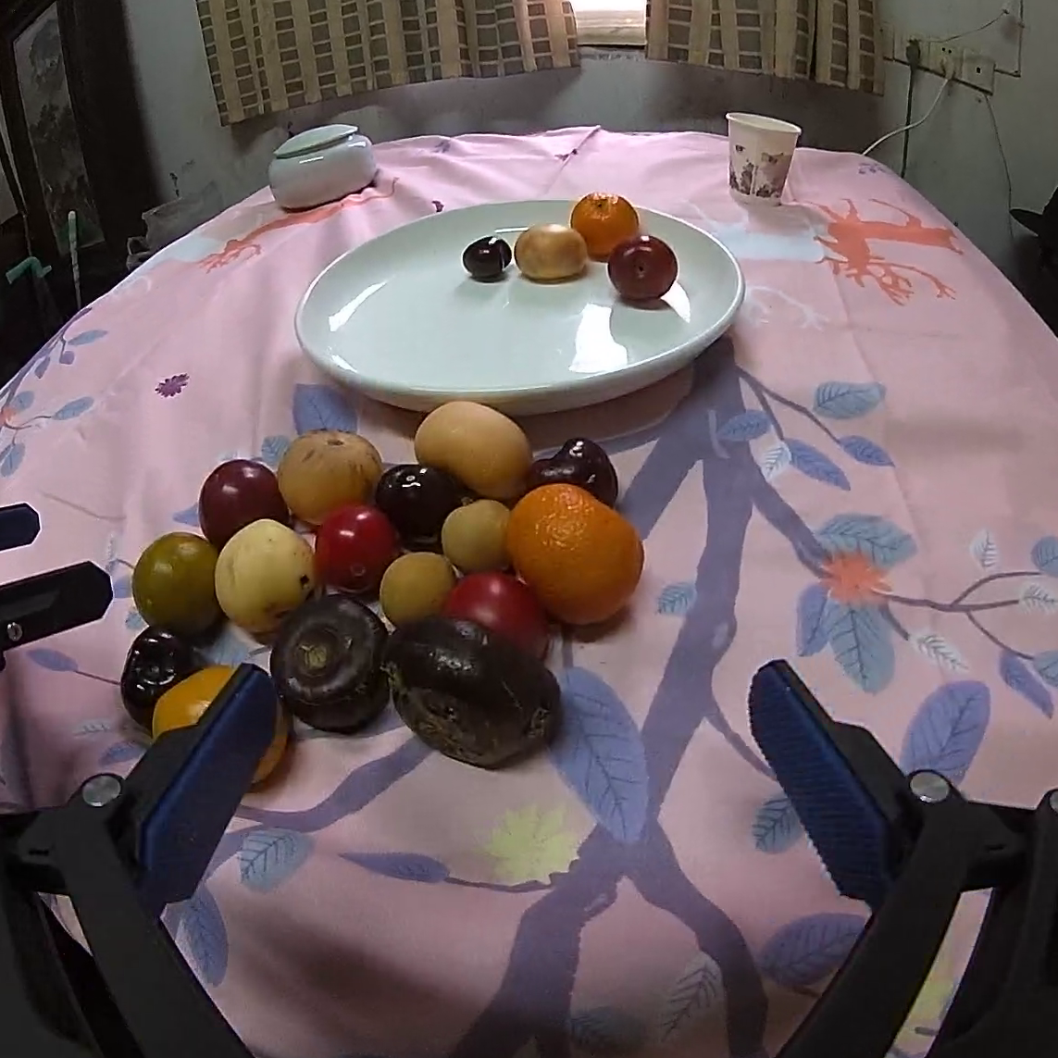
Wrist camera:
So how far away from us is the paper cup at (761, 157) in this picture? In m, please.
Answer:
about 0.414 metres
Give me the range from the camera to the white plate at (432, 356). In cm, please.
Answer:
about 29.7 centimetres
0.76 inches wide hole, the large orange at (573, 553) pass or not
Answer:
no
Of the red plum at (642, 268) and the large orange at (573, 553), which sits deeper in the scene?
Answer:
the red plum
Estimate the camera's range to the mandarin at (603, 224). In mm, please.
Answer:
about 339 millimetres
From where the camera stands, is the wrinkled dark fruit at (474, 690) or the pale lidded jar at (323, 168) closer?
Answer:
the wrinkled dark fruit
